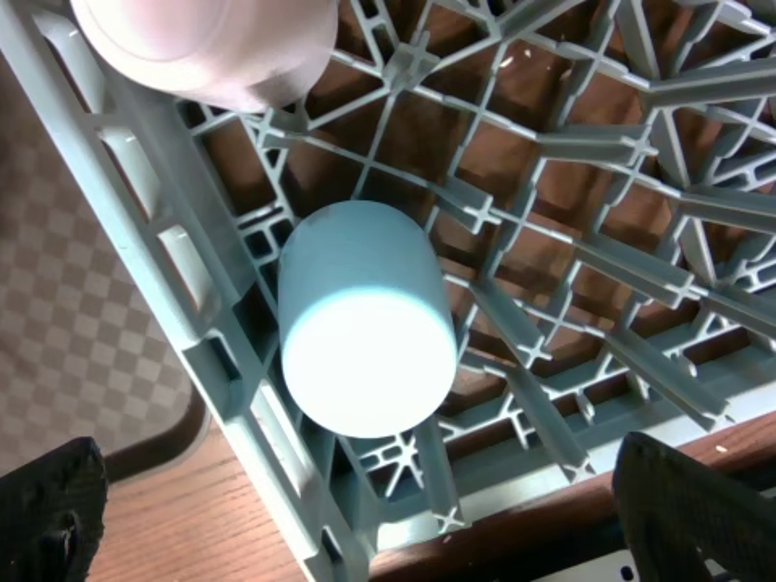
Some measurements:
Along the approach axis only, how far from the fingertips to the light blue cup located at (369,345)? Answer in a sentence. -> In the pointing direction, the distance still to close between the jaws and the light blue cup located at (369,345) is 7.3 centimetres.
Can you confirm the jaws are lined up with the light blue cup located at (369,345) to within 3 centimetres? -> Yes.
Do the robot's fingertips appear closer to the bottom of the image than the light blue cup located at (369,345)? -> Yes.
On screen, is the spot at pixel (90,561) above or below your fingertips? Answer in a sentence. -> The spot at pixel (90,561) appears below the fingertips in the image.
